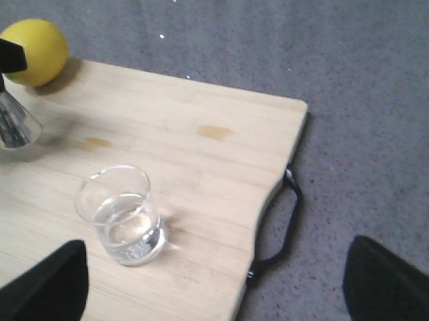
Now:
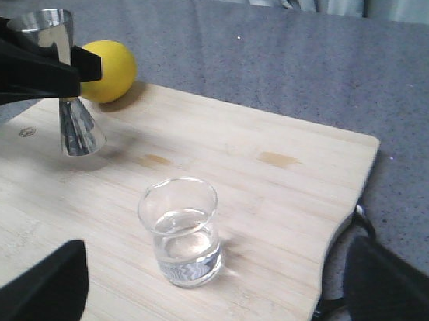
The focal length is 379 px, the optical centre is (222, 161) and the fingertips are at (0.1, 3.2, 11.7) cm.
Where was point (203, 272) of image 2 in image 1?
[147, 250]
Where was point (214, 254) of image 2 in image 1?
[156, 233]
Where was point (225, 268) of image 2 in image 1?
[168, 243]
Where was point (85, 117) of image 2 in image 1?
[16, 109]
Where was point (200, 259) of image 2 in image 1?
[144, 237]
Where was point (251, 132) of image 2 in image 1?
[188, 105]
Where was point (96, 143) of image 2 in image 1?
[32, 133]
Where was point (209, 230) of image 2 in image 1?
[149, 211]
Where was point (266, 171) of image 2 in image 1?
[203, 145]
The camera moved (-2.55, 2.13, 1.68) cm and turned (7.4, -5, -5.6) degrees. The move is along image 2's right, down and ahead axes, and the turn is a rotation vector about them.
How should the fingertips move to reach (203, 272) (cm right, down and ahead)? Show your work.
Same point in image 1: (147, 250)
Lens distortion: small
Without the rotation = (147, 250) rotated by (-7.4, 5, 5.6) degrees = (168, 295)
Shift in x = 168 − 203 = -35 px
Pixels from centre = 168 − 222 = -54 px
Depth = (focal length × move right − pixels from centre × move ahead) / shift = (379 × (-2.55) − (-54) × 1.68) / (-35) = (-966.45 − (-90.72)) / (-35) = -875.73 / (-35) = 25.0 cm
Right of the camera = (x − centre x) × depth / focal length = (203 − 222) × 25.0 / 379 = -1.3 cm
Down from the camera = (y − centre y) × depth / focal length = (272 − 161) × 25.0 / 379 = 7.3 cm
From the fingertips = (right, down, depth) − fingertips = (-1.3, 7.3, 25.0) − (0.1, 3.2, 11.7) = (-1.4, 4.1, 13.3) cm
Is that point where the fingertips would close? no
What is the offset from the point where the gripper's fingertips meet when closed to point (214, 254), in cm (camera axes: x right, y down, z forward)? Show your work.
Same point in image 1: (156, 233)
Lens distortion: small
Without the rotation = (156, 233) rotated by (-7.4, 5, 5.6) degrees = (179, 279)
Shift in x = 179 − 214 = -35 px
Pixels from centre = 179 − 222 = -43 px
Depth = (focal length × move right − pixels from centre × move ahead) / shift = (379 × (-2.55) − (-43) × 1.68) / (-35) = (-966.45 − (-72.24)) / (-35) = -894.21 / (-35) = 25.5 cm
Right of the camera = (x − centre x) × depth / focal length = (214 − 222) × 25.5 / 379 = -0.5 cm
Down from the camera = (y − centre y) × depth / focal length = (254 − 161) × 25.5 / 379 = 6.3 cm
From the fingertips = (right, down, depth) − fingertips = (-0.5, 6.3, 25.5) − (0.1, 3.2, 11.7) = (-0.6, 3.1, 13.8) cm
Is that point where the fingertips would close? no
